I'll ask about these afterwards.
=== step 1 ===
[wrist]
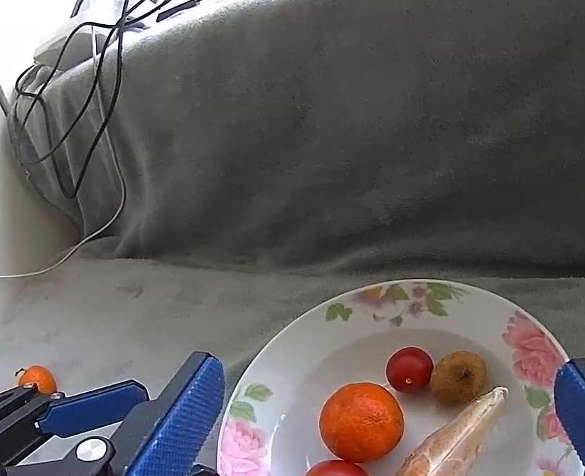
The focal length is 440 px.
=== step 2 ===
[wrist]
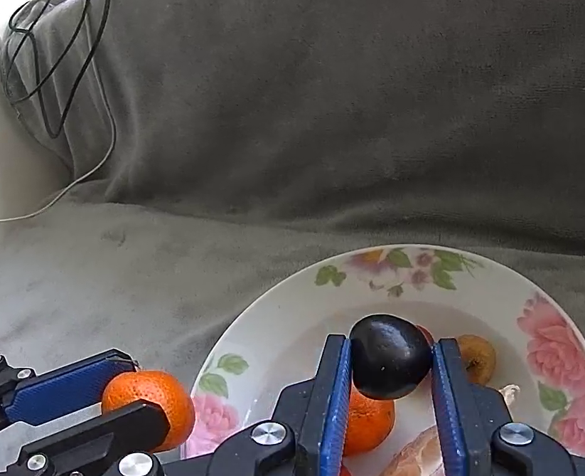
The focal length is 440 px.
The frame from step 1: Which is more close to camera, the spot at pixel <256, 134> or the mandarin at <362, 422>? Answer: I'd say the mandarin at <362, 422>.
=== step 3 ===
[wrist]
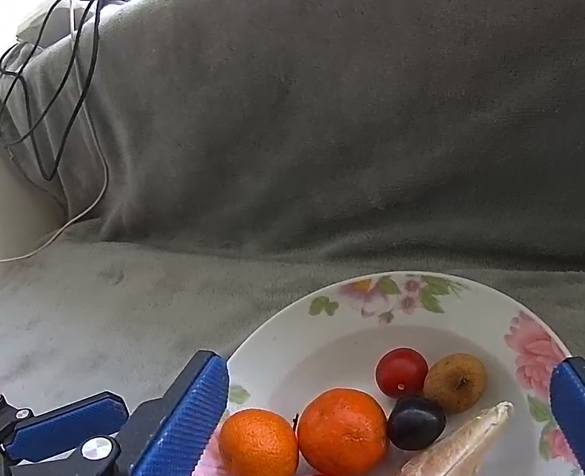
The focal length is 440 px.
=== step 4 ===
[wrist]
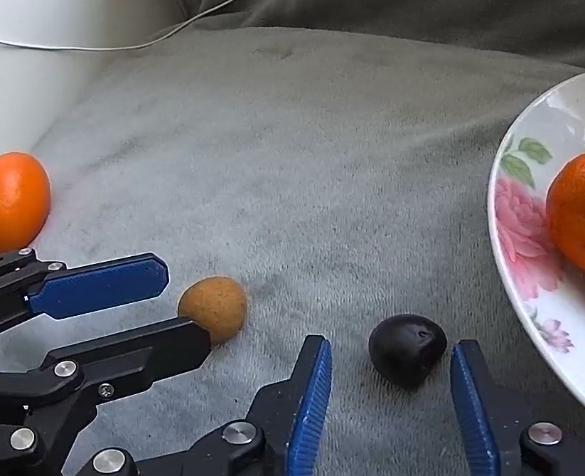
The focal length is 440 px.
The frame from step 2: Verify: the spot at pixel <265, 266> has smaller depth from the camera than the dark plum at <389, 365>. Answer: no
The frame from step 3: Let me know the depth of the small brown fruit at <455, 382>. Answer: Approximately 16.8 centimetres.
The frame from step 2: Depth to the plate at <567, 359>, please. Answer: Around 14.4 centimetres.
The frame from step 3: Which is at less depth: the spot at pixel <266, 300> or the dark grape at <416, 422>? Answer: The dark grape at <416, 422> is nearer the lens.
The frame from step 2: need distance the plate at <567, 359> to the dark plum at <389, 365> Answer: I get 9.0 centimetres.
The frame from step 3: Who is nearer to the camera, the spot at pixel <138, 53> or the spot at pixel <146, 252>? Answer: The spot at pixel <138, 53>, I think.
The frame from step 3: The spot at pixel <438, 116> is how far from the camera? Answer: Roughly 20.8 centimetres from the viewpoint.
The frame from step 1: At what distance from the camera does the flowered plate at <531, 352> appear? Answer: Roughly 18.4 centimetres from the viewpoint.
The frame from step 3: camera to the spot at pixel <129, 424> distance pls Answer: 8.4 centimetres from the camera.
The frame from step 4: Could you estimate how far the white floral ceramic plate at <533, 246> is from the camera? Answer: Roughly 12.0 centimetres.
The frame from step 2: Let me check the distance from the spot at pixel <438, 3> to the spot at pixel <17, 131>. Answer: It's about 49.5 centimetres.
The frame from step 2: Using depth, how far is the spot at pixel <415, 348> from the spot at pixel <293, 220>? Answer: roughly 21.9 centimetres
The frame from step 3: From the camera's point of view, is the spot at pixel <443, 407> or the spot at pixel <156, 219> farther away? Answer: That's the spot at pixel <156, 219>.
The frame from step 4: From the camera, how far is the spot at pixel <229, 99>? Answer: 27.5 centimetres, roughly.
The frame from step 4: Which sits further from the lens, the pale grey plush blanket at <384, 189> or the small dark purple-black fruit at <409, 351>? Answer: That's the pale grey plush blanket.
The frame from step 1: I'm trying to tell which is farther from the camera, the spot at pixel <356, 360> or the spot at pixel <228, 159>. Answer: The spot at pixel <228, 159> is more distant.
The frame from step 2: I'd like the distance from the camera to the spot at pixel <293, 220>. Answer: Depth: 32.4 centimetres.
